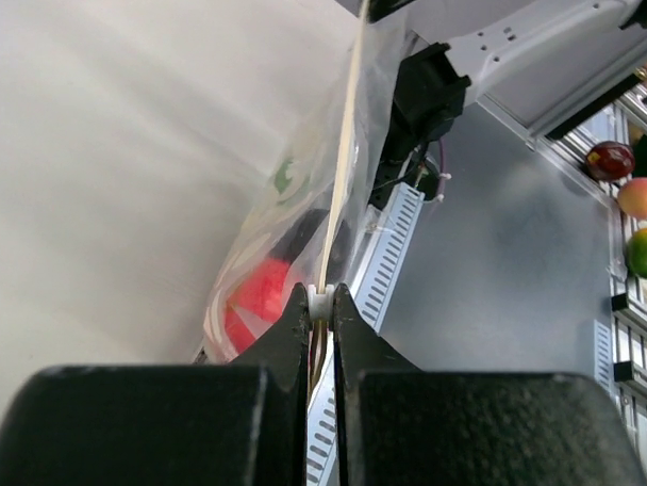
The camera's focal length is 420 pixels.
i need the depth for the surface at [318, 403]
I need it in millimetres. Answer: 105 mm from the camera.
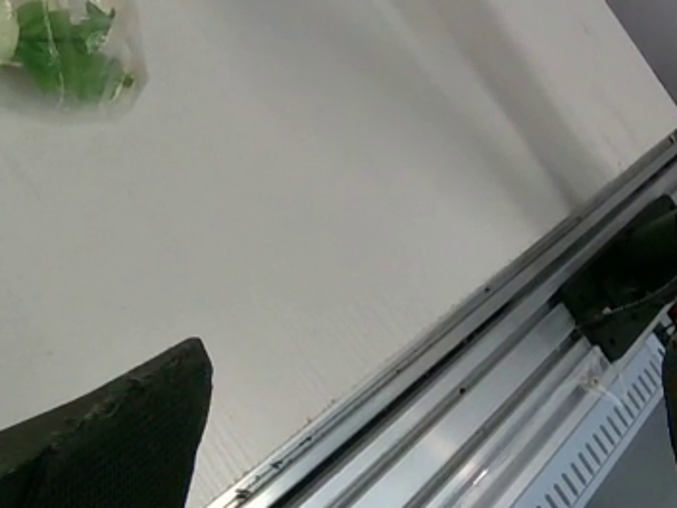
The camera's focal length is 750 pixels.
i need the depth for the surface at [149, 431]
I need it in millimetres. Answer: 124 mm from the camera.
